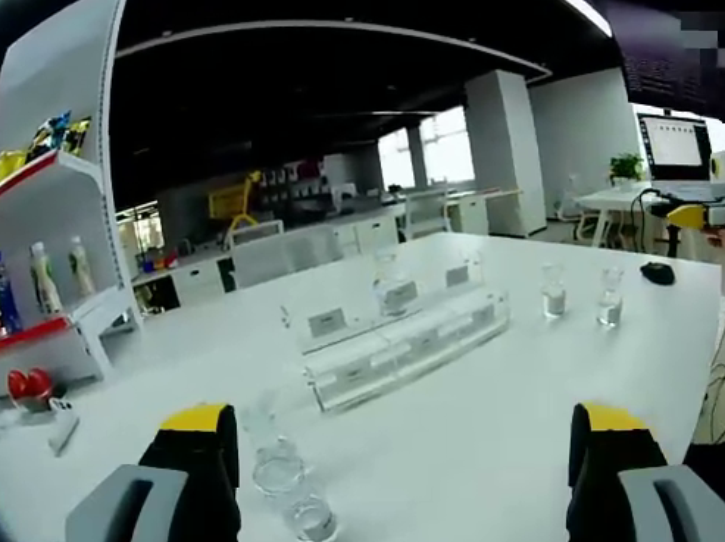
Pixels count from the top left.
Prompt: Depth check: which is nearer the camera, the point at (328, 259) or the point at (633, 307)? Answer in a sentence.
Response: That's the point at (633, 307).

Prompt: Is the point at (366, 375) located more distant from the camera compared to the point at (487, 122)? Return a boolean.
Response: False

Prompt: How far is the point at (234, 216) from where the picture was taken? Tell me briefly.
Response: Close to 2.51 m.

Prompt: How far is the point at (328, 259) from the point at (583, 209)? Answer in a sentence.
Response: That's roughly 2.07 m.

Prompt: From where this photo was taken, how far away is the point at (583, 209)? Tell me briefly.
Response: Looks like 2.01 m.

